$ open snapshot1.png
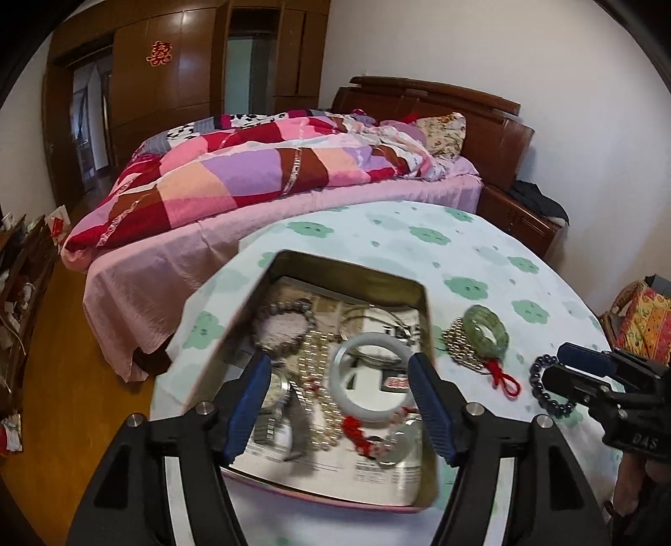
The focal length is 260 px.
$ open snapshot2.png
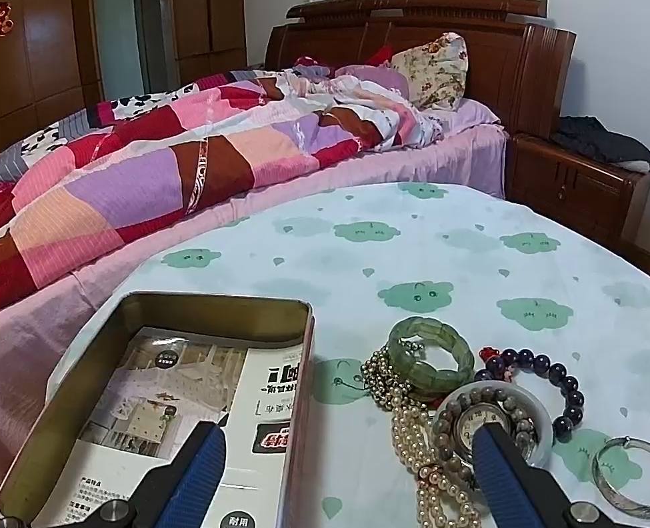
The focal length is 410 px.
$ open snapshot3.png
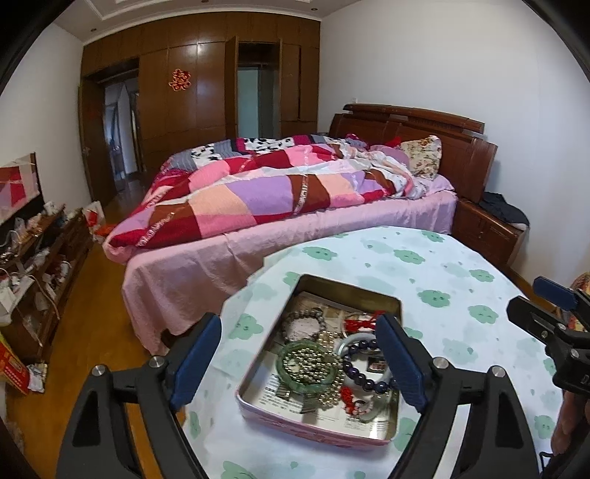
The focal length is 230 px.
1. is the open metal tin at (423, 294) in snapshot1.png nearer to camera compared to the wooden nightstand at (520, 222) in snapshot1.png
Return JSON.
{"result": true}
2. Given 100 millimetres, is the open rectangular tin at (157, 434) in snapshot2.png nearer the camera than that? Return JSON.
{"result": false}
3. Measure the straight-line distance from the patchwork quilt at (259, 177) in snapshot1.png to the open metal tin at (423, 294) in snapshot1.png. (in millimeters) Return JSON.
{"result_mm": 676}
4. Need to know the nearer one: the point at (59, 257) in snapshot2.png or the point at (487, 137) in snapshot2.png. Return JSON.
{"result": "point at (59, 257) in snapshot2.png"}
